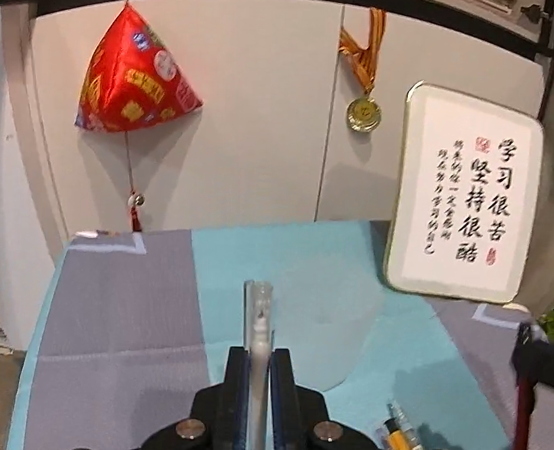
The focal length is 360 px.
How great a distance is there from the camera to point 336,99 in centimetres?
61.9

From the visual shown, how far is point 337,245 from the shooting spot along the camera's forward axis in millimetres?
467

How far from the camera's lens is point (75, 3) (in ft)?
1.465

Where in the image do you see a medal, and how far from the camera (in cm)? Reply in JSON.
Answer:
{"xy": [363, 113], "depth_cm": 62.8}

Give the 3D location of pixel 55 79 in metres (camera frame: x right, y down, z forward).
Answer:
(-0.366, -0.259, 0.493)

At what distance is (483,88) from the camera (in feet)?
2.100

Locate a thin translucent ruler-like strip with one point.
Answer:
(259, 314)

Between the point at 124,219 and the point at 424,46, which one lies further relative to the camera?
the point at 124,219

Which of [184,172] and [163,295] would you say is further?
[184,172]

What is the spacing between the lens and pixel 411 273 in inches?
15.52

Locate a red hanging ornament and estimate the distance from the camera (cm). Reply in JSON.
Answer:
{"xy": [129, 78], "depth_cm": 40.7}

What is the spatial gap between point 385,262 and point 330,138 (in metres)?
0.331

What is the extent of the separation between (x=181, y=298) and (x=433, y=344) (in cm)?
27.0

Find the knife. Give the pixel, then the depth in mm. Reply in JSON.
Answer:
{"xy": [520, 449], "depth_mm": 131}

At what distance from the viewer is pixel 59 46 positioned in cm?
46.4

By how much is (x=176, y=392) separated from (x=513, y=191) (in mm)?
428

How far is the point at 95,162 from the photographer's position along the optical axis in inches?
23.36

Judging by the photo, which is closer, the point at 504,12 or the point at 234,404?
the point at 234,404

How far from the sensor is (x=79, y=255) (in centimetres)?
40.4

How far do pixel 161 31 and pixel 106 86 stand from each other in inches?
6.75

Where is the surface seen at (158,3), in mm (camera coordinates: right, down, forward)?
(-179, -355, 470)
